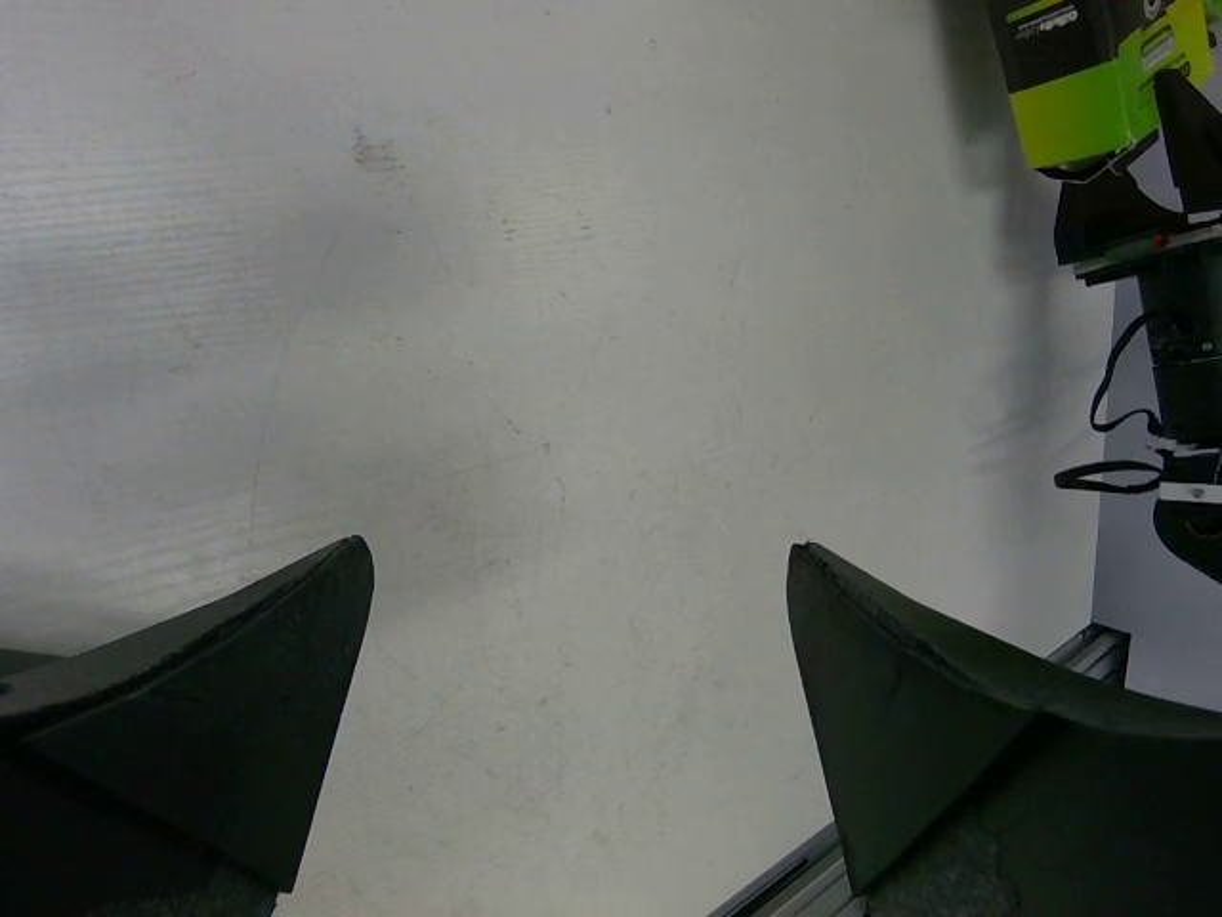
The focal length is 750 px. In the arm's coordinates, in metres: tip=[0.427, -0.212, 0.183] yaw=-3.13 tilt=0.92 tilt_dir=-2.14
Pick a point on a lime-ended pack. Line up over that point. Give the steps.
Lime-ended pack: pixel (1079, 58)
Going straight down, the gripper lands at: (342, 455)
Error right in the image ≈ 0.353 m
Error up in the image ≈ 0.190 m
Image right, in the arm's axes = (cos(yaw), sin(yaw)) = (cos(-3.13), sin(-3.13)) = (-1.000, -0.012)
Image up, in the arm's axes = (-sin(yaw), cos(yaw)) = (0.012, -1.000)
Move = error right · image right + error up · image up = 0.353 · (-1.000, -0.012) + 0.190 · (0.012, -1.000) = (-0.351, -0.194) m
Target = tip + move = (0.427, -0.212) + (-0.351, -0.194) = (0.076, -0.406) m
Length of the move = √((-0.351)² + (-0.194)²) = 0.401 m
Lined up to begin with (within 0.02 m)? 0.401 ≥ 0.02, so no
